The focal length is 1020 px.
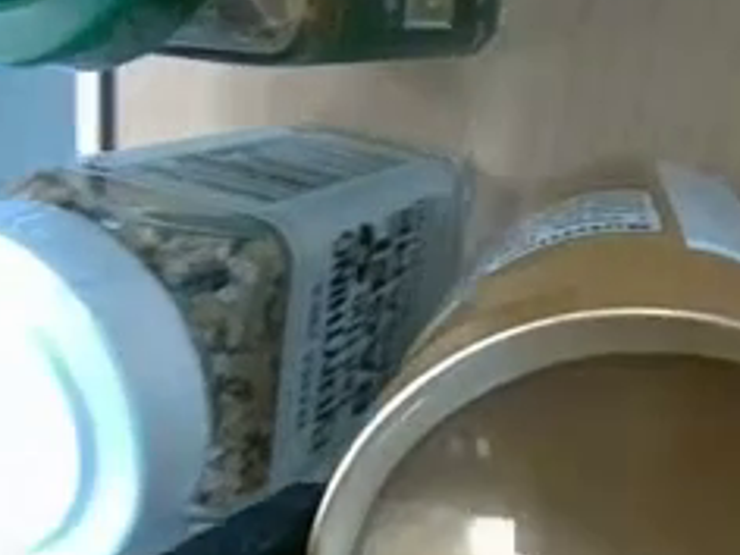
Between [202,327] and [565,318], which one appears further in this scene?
[202,327]

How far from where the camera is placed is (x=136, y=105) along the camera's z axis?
219mm

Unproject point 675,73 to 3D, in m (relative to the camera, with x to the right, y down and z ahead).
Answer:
(0.053, -0.036, 0.174)

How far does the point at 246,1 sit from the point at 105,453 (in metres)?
0.050

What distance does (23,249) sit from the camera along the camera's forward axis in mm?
103

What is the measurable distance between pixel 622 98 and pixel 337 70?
5.5 cm

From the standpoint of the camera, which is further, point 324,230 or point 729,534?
point 324,230

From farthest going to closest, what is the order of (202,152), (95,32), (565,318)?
1. (202,152)
2. (95,32)
3. (565,318)

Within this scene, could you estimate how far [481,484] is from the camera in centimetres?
8.5

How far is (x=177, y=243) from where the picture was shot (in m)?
0.117

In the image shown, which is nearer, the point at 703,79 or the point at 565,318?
the point at 565,318

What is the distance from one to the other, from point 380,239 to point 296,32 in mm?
41

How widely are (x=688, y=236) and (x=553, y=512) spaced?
0.037 metres

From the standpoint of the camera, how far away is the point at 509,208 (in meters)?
0.192

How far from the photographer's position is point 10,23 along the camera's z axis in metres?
0.102

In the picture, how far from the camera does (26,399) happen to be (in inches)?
4.11

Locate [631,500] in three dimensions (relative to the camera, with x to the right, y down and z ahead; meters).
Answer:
(0.022, 0.019, 0.083)

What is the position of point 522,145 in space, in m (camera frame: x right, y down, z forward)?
(0.029, -0.024, 0.188)

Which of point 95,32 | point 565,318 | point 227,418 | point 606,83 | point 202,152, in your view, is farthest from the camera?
point 606,83

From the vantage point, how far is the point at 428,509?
87 mm

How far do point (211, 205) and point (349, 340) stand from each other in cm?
3.4

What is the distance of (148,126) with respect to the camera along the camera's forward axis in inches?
8.61
